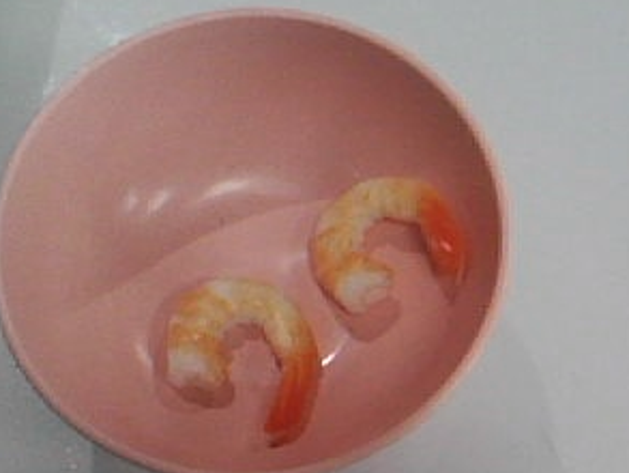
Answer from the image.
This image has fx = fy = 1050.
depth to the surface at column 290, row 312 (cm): 32
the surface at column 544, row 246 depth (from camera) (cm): 34
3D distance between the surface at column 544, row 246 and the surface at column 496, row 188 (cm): 6
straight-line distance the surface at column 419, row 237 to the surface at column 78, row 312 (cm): 10
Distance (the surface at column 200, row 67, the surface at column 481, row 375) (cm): 12
